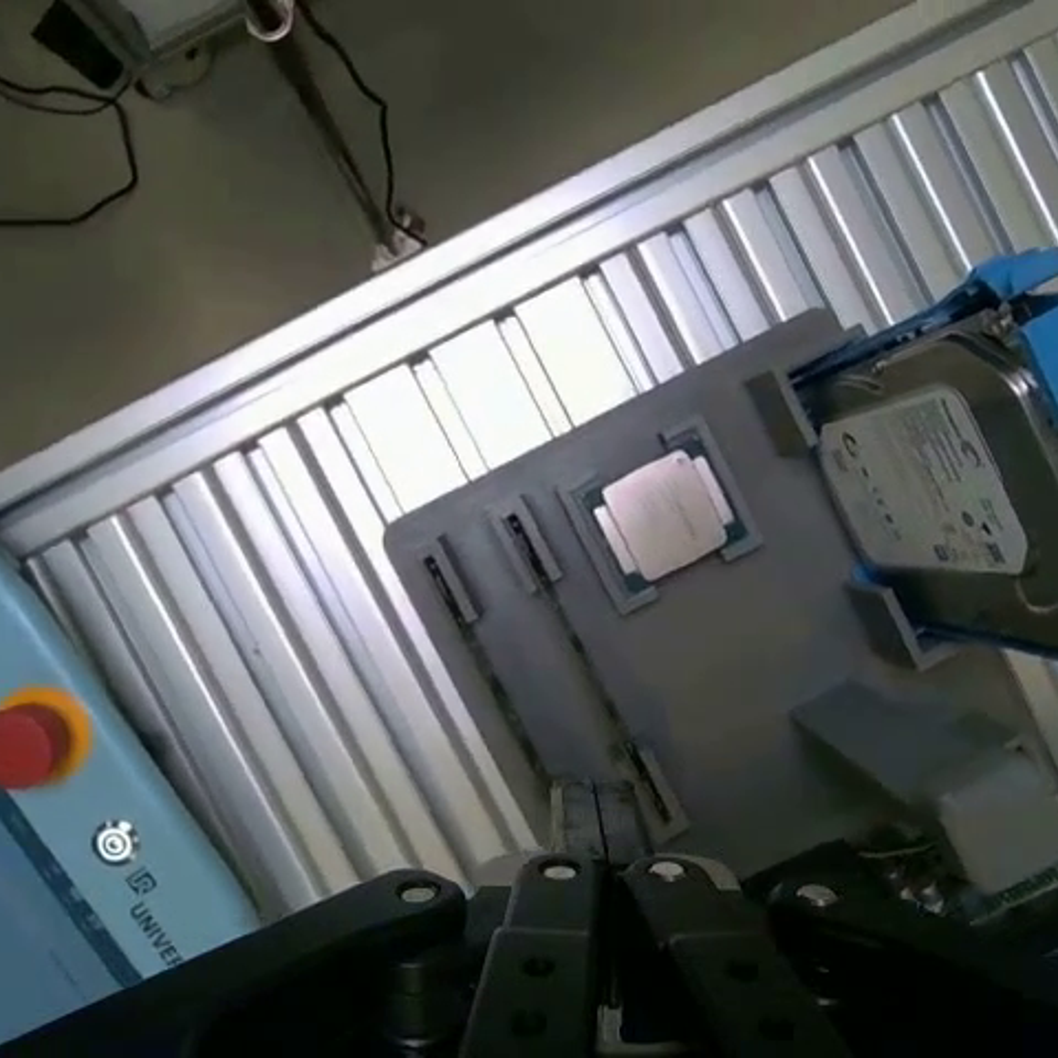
Query: Which way should I push the red button seen at 20,739 to get it farther from the ram: left or right, from the camera's view?
Result: left
Query: From the camera's viewpoint, should the ram be moved right or left to close the sideways gap to the red button seen at 20,739?
Result: left
